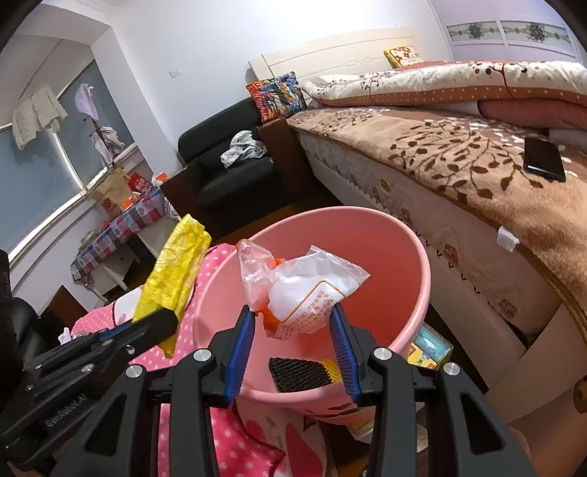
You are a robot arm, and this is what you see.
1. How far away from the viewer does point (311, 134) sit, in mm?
About 1021 millimetres from the camera.
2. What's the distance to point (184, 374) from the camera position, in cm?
It's roughly 6.3 centimetres from the lens.
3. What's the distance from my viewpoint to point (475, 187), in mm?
The depth is 246 millimetres.
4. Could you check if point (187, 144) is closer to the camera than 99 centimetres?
No
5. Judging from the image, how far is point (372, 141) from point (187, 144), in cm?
Around 170.7 centimetres, point to point.
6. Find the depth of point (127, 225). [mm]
It's roughly 1417 millimetres from the lens.
